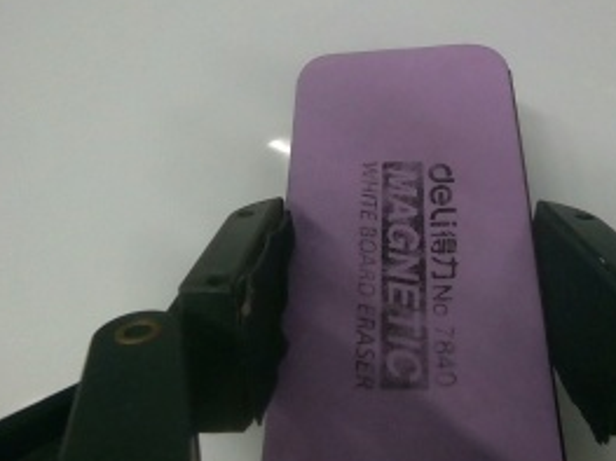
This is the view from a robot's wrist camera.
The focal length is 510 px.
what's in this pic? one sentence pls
A purple Deli magnetic whiteboard eraser sits between two dark gripper fingers, with a plain pale surface behind it.

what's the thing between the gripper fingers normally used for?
Wiping marker off whiteboards

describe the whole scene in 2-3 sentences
Two dark gripper fingers sit on either side of a purple, round-cornered eraser with dark printed text running along its length. The background is a smooth whitish-grey surface with a small bright glare spot to the left of the eraser. The lighting is fairly dim and nothing else is clearly in view.

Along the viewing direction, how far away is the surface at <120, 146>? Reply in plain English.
16.3 centimeters.

